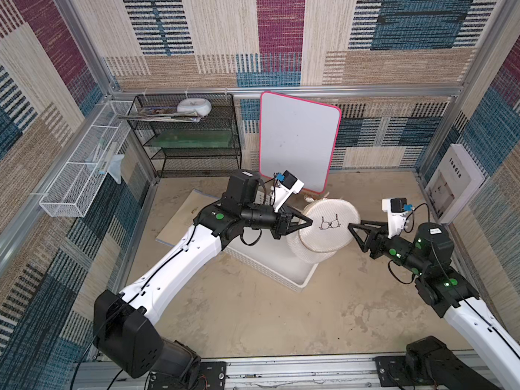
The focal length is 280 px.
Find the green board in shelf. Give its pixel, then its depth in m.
(164, 139), 1.005 m
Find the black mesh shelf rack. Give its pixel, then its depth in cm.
(184, 138), 101.4 cm
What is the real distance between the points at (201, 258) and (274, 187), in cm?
23.0
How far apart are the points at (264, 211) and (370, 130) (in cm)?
69.9
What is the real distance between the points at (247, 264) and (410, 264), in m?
0.511
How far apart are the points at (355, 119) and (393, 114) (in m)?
0.141
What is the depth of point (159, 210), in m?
1.115
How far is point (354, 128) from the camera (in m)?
1.116
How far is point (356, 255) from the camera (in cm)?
96.9
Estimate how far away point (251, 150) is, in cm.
117.9
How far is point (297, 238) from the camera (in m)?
0.711
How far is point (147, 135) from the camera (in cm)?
110.2
